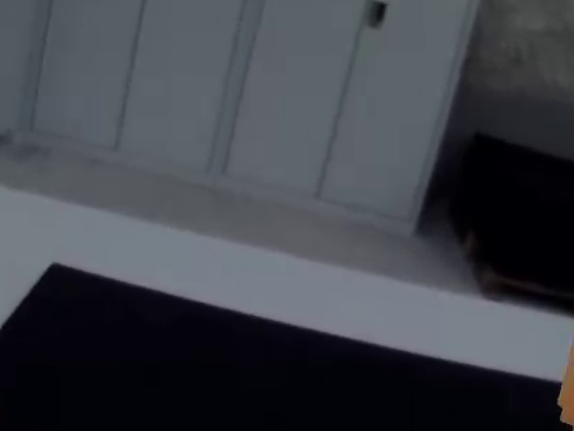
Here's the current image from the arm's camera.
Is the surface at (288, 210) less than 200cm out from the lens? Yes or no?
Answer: no
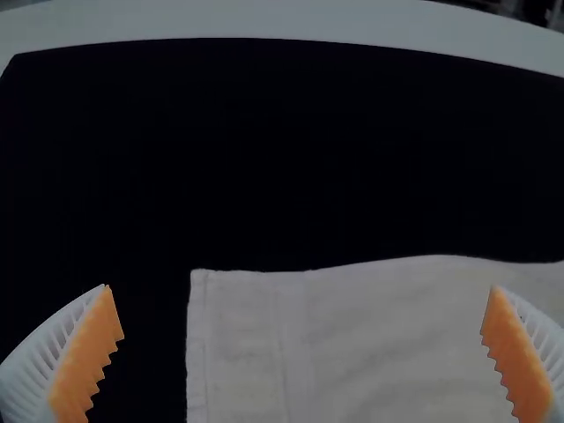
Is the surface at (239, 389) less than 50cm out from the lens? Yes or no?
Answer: yes
